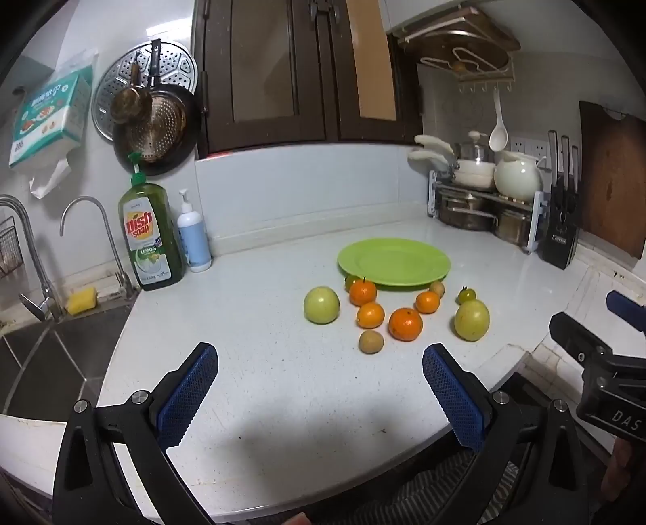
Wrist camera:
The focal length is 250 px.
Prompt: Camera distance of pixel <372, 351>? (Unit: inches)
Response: 10.4 in.

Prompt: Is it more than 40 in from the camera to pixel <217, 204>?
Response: No.

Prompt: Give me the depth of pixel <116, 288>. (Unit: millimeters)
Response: 431 mm.

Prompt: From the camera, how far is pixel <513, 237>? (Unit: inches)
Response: 21.5 in.

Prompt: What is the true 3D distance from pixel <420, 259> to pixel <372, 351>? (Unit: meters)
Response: 0.282 m.

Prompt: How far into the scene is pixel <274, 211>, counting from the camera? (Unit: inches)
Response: 24.2 in.

